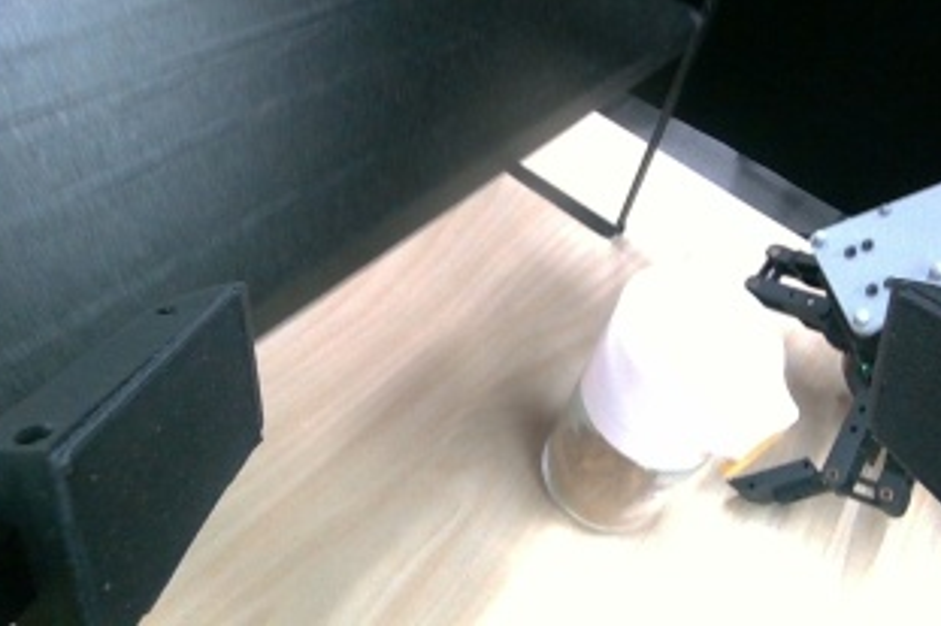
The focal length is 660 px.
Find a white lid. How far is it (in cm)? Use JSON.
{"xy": [685, 391], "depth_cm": 20.1}
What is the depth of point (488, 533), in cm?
26.6
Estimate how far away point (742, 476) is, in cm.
29.4
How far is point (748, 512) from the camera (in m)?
0.298
